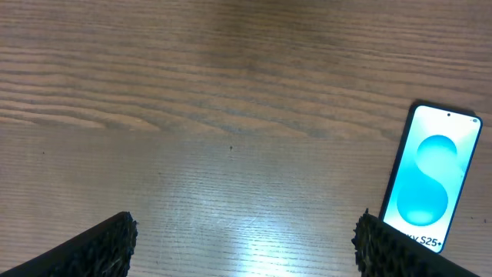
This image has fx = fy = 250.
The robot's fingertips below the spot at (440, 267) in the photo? no
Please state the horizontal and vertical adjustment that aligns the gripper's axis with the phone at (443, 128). 8.2 inches right, 1.3 inches down
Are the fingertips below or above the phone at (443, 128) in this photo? below
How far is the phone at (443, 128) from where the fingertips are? 10.7 inches
